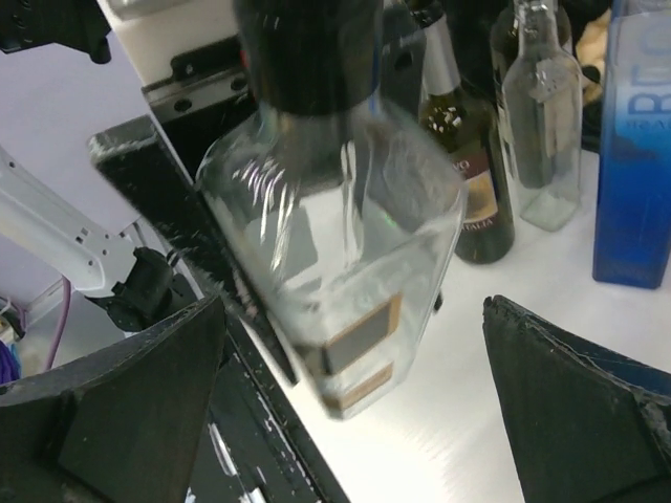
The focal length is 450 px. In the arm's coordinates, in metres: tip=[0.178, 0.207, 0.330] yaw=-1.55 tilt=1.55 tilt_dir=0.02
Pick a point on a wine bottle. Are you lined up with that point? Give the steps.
Wine bottle: pixel (459, 123)
Where the gripper would land if lowered straight down: (352, 304)
Error right in the image ≈ 0.046 m
Error up in the image ≈ 0.233 m
Image right, in the arm's axes = (cos(yaw), sin(yaw)) = (cos(-1.55), sin(-1.55)) = (0.021, -1.000)
Image up, in the arm's axes = (-sin(yaw), cos(yaw)) = (1.000, 0.021)
Move = error right × image right + error up × image up = 0.046 × (0.021, -1.000) + 0.233 × (1.000, 0.021) = (0.234, -0.041) m
Target = tip + move = (0.178, 0.207) + (0.234, -0.041) = (0.412, 0.166) m
Distance to move = √(0.234² + (-0.041)²) = 0.238 m
Lined up (within 0.02 m)? 0.238 ≥ 0.02, so no
